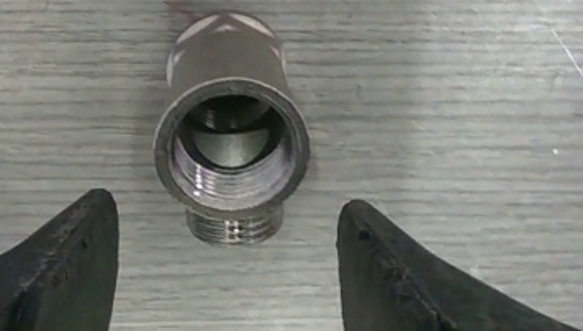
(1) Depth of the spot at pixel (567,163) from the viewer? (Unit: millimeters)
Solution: 171 millimetres.
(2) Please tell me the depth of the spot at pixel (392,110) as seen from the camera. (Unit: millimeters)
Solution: 162 millimetres.
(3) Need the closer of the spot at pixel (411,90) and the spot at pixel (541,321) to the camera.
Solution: The spot at pixel (541,321).
